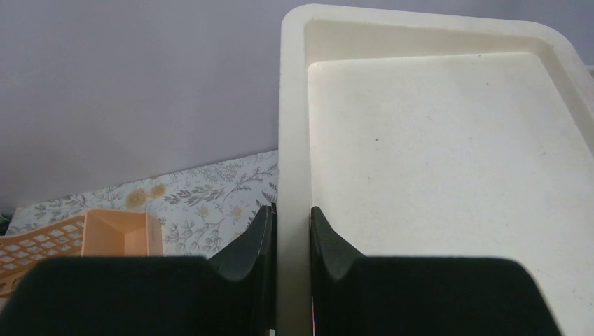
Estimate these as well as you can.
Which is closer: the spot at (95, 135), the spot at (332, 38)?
The spot at (332, 38).
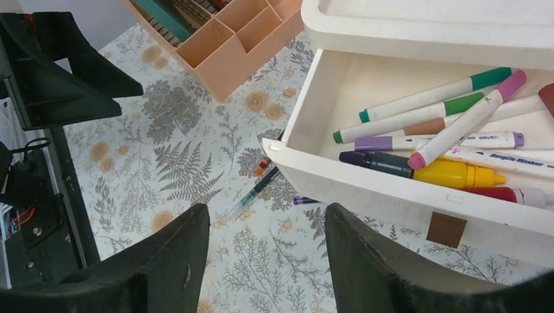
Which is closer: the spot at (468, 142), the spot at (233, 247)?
The spot at (468, 142).
